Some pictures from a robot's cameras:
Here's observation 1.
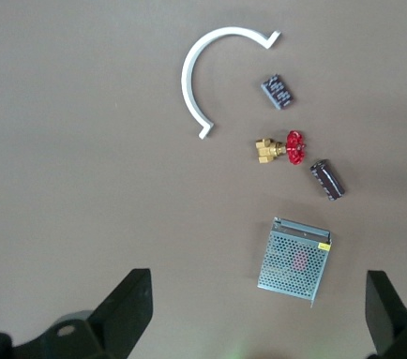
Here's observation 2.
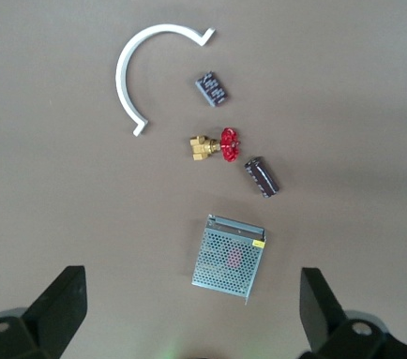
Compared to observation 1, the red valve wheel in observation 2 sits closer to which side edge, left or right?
Left.
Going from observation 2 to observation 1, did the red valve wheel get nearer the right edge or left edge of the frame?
Right edge.
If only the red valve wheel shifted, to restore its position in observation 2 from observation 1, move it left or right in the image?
Left.
